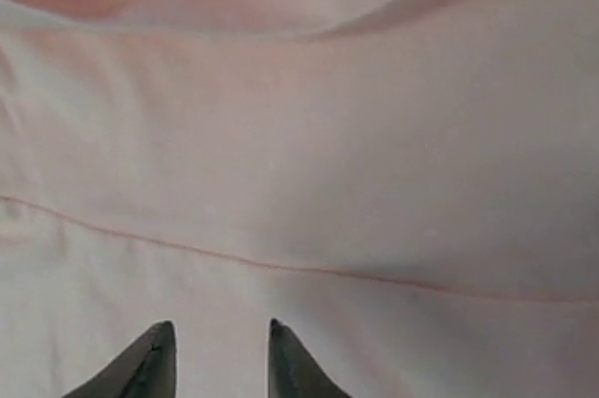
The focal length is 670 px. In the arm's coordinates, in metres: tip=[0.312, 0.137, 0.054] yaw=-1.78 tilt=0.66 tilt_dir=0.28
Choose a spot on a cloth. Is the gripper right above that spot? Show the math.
Cloth: at (429, 112)
Where the gripper would land: (278, 282)
Error right in the image ≈ 0.038 m
Error up in the image ≈ 0.049 m
Image right, in the arm's axes = (cos(yaw), sin(yaw)) = (cos(-1.78), sin(-1.78)) = (-0.208, -0.978)
Image up, in the arm's axes = (-sin(yaw), cos(yaw)) = (0.978, -0.208)
Move = error right · image right + error up · image up = 0.038 · (-0.208, -0.978) + 0.049 · (0.978, -0.208) = (0.040, -0.047) m
Target = tip + move = (0.312, 0.137) + (0.040, -0.047) = (0.352, 0.090) m
Distance to move = √(0.040² + (-0.047)²) = 0.062 m
Lined up (within 0.02 m)? 0.062 ≥ 0.02, so no
